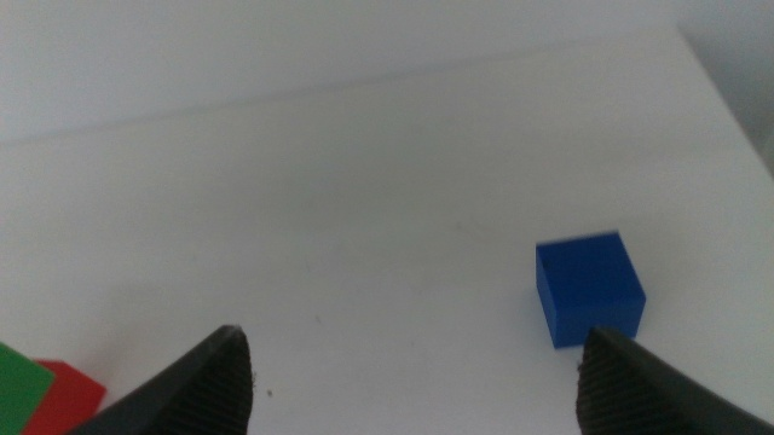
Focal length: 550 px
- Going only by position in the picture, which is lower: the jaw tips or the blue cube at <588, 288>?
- The jaw tips are lower in the picture.
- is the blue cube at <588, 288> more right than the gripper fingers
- Yes.
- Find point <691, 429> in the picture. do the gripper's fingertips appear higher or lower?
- In the picture, the gripper's fingertips appear higher than point <691, 429>.
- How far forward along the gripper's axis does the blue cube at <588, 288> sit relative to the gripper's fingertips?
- Looks like 185 mm.
